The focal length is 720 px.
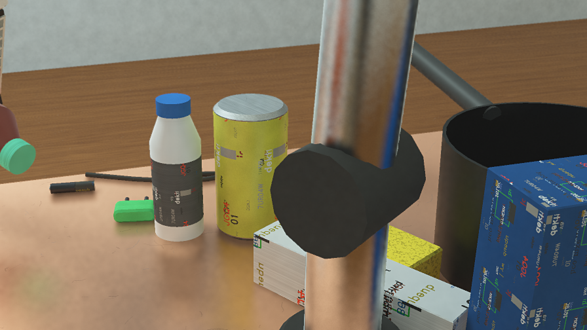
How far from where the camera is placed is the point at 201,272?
2.003ft

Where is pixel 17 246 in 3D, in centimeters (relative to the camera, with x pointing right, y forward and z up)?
(-24.6, 64.5, -7.3)

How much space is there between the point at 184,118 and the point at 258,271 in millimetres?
148

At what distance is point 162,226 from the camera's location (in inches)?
25.84

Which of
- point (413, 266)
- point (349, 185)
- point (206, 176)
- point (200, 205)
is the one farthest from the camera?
point (206, 176)

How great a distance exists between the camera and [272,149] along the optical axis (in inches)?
24.75

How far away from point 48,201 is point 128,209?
0.099 metres

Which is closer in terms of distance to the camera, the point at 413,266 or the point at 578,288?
the point at 578,288

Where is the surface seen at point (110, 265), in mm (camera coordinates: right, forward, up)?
(-157, 619, -86)

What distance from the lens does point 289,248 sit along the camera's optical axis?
0.557 meters

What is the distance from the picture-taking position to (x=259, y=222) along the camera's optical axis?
0.651m

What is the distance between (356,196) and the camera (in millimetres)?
388

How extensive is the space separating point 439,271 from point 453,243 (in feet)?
0.085

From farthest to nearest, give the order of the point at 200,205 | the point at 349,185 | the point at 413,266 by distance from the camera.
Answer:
the point at 200,205, the point at 413,266, the point at 349,185

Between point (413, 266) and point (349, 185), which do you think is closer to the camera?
point (349, 185)

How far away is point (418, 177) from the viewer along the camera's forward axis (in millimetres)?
435

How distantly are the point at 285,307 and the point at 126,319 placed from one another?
12.1 centimetres

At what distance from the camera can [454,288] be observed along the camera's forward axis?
20.07 inches

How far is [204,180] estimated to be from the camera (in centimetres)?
77.4

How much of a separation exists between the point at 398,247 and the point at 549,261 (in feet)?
0.613

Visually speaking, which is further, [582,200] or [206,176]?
[206,176]

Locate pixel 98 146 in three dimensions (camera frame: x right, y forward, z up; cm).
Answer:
(-75.1, 278.6, 6.9)

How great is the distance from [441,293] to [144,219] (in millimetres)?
310
